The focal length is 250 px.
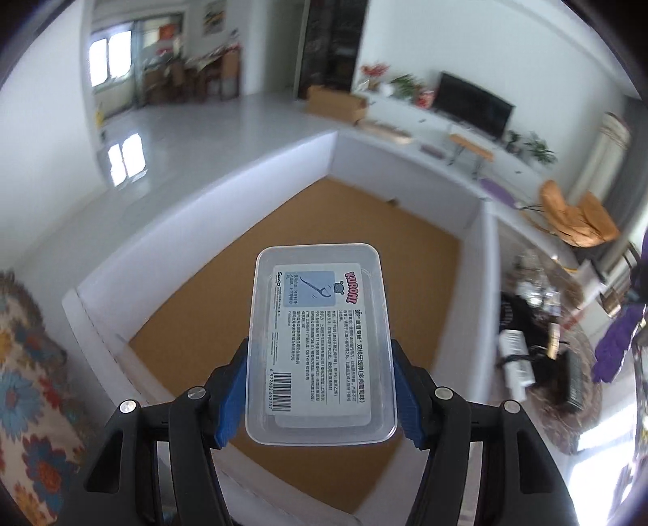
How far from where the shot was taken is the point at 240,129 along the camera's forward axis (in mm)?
2008

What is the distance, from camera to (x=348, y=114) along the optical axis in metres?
2.203

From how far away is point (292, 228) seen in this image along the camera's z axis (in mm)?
342

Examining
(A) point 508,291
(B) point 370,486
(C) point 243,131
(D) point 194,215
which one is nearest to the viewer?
(B) point 370,486

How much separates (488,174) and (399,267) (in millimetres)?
2645

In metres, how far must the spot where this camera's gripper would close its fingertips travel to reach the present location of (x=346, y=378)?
0.040

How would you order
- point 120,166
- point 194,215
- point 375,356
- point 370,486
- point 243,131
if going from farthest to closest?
point 243,131
point 120,166
point 194,215
point 370,486
point 375,356

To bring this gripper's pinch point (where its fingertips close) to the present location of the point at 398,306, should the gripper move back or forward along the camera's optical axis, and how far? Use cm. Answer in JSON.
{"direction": "forward", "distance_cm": 15.4}

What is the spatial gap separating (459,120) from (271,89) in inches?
116.06

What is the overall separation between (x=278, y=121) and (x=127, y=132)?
2061mm

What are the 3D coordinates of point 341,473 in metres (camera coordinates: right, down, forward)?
(0.020, 0.162, 0.166)

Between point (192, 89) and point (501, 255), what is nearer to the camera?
point (501, 255)

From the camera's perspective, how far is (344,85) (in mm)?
2322

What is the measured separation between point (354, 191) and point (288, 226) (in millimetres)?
168

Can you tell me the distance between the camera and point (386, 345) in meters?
0.098

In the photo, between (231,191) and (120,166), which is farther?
(120,166)

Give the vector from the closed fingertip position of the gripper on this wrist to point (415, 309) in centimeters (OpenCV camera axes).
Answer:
(11.8, -0.2, 15.4)

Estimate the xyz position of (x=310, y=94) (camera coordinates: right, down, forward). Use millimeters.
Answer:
(-83, -2114, 2223)

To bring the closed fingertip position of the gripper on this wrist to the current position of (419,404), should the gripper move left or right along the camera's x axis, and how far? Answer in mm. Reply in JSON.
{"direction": "right", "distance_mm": 33}

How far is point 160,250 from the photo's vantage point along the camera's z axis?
0.214 meters

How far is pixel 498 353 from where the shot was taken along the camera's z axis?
0.862ft

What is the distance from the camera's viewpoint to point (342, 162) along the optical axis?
0.434 m

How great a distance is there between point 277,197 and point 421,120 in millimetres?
2660

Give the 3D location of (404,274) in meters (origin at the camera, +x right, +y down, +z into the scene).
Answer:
(0.116, -0.011, 0.319)

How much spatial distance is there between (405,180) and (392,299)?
0.244 metres

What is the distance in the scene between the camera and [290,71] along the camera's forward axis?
2809mm

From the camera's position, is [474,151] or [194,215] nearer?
[194,215]
